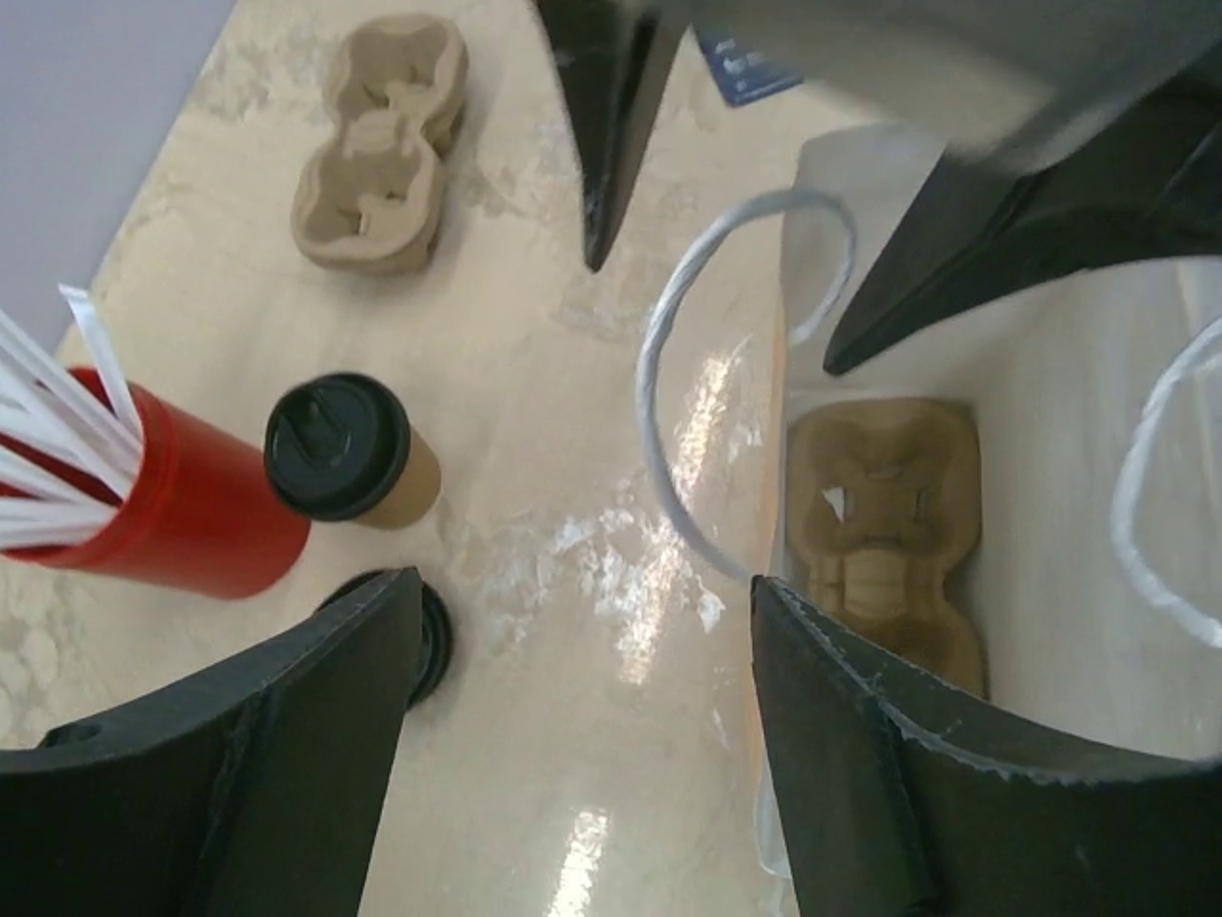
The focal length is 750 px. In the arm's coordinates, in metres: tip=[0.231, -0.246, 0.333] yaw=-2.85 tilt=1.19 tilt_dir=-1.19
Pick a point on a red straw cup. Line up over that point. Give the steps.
Red straw cup: at (201, 526)
Going straight down, the gripper lands at: (711, 679)
Gap right in the image ~ -0.277 m
Gap up in the image ~ 0.078 m
Image right, in the arm's axes = (cos(yaw), sin(yaw)) = (cos(-2.85), sin(-2.85)) = (-0.958, -0.287)
Image up, in the arm's axes = (-sin(yaw), cos(yaw)) = (0.287, -0.958)
Move = gap right * image right + gap up * image up = -0.277 * (-0.958, -0.287) + 0.078 * (0.287, -0.958) = (0.288, 0.005) m
New position = tip + move = (0.231, -0.246) + (0.288, 0.005) = (0.519, -0.241) m
Distance to move = sqrt(0.288**2 + 0.005**2) = 0.288 m
Lined up before moving (within 0.02 m)? 0.288 >= 0.02, so no
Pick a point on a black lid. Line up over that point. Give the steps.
Black lid: at (337, 444)
Going straight down, the gripper lands at: (711, 679)
Gap right in the image ~ -0.195 m
Gap up in the image ~ 0.121 m
Image right, in the arm's axes = (cos(yaw), sin(yaw)) = (cos(-2.85), sin(-2.85)) = (-0.958, -0.287)
Image up, in the arm's axes = (-sin(yaw), cos(yaw)) = (0.287, -0.958)
Move = gap right * image right + gap up * image up = -0.195 * (-0.958, -0.287) + 0.121 * (0.287, -0.958) = (0.222, -0.060) m
New position = tip + move = (0.231, -0.246) + (0.222, -0.060) = (0.453, -0.306) m
Distance to move = sqrt(0.222**2 + (-0.060)**2) = 0.230 m
Lined up before moving (within 0.02 m)? 0.230 >= 0.02, so no
